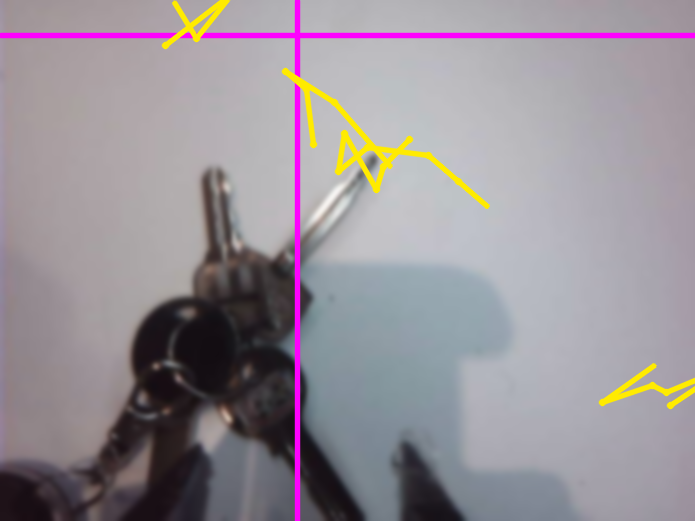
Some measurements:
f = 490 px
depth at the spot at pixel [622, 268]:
0.15 meters.
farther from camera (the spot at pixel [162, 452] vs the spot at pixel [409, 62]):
The spot at pixel [409, 62].
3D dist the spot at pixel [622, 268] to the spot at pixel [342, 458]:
0.10 meters.
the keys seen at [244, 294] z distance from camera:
0.13 meters.
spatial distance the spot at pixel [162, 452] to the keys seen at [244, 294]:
0.04 meters.
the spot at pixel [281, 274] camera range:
0.13 meters.
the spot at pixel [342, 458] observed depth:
0.13 meters.
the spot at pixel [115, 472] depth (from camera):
0.12 meters.
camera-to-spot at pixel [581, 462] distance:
0.13 meters.
